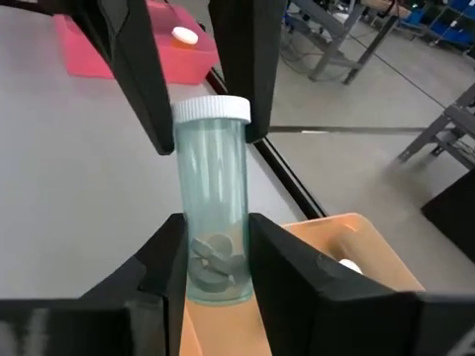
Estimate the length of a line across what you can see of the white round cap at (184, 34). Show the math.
Real span ≈ 4.6 cm
Edge pixels: (172, 30), (197, 40)
Span in pixels = √((197 − 172)² + (40 − 30)²) = 27 px
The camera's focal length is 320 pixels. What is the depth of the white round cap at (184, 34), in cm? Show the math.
Depth = focal length × real span / span in pixels = 320 × 4.6 / 27 = 54.5 cm
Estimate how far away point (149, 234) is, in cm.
34.6
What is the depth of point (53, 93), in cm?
45.4
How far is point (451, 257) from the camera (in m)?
1.85
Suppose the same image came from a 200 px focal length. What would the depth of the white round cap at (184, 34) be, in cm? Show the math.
Depth = focal length × real span / span in pixels = 200 × 4.6 / 27 = 34.1 cm
